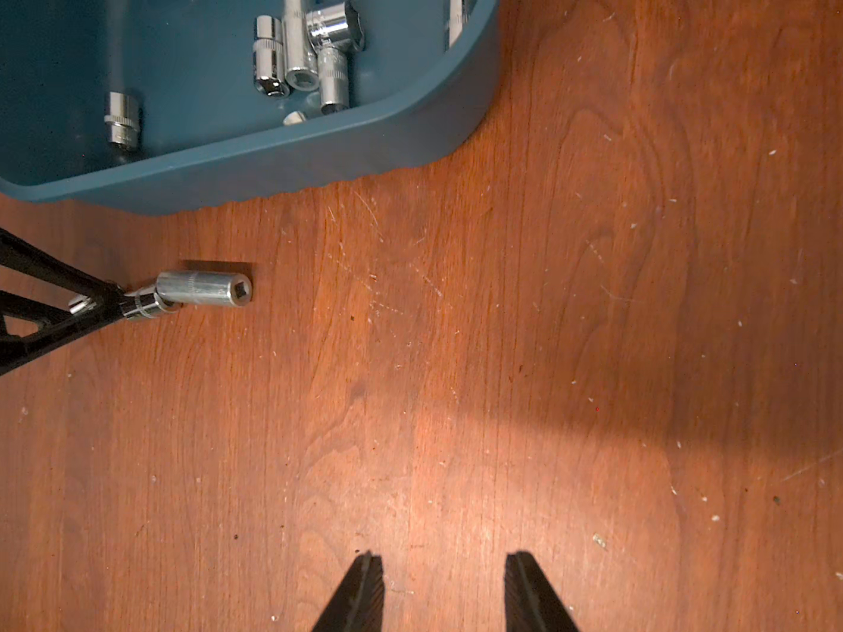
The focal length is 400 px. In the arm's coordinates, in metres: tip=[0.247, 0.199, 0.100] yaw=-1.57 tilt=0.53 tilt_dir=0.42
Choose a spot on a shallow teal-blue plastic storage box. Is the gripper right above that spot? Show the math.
Shallow teal-blue plastic storage box: at (43, 58)
Going straight down, the gripper lands at: (500, 475)
Error right in the picture: about -0.229 m
Error up in the picture: about 0.190 m
Picture right, in the arm's axes = (cos(yaw), sin(yaw)) = (cos(-1.57), sin(-1.57)) = (0.001, -1.000)
Picture up, in the arm's axes = (-sin(yaw), cos(yaw)) = (1.000, 0.001)
Move = error right * picture right + error up * picture up = -0.229 * (0.001, -1.000) + 0.190 * (1.000, 0.001) = (0.190, 0.229) m
Target = tip + move = (0.247, 0.199) + (0.190, 0.229) = (0.437, 0.428) m
Distance to move = sqrt(0.190^2 + 0.229^2) = 0.298 m
Lined up (within 0.02 m)? 0.298 >= 0.02, so no
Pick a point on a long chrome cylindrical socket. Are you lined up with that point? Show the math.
Long chrome cylindrical socket: at (269, 50)
Going straight down, the gripper lands at: (500, 475)
Error right in the picture: about -0.111 m
Error up in the picture: about 0.188 m
Picture right, in the arm's axes = (cos(yaw), sin(yaw)) = (cos(-1.57), sin(-1.57)) = (0.001, -1.000)
Picture up, in the arm's axes = (-sin(yaw), cos(yaw)) = (1.000, 0.001)
Move = error right * picture right + error up * picture up = -0.111 * (0.001, -1.000) + 0.188 * (1.000, 0.001) = (0.188, 0.111) m
Target = tip + move = (0.247, 0.199) + (0.188, 0.111) = (0.435, 0.310) m
Distance to move = sqrt(0.188^2 + 0.111^2) = 0.218 m
Lined up (within 0.02 m)? 0.218 >= 0.02, so no
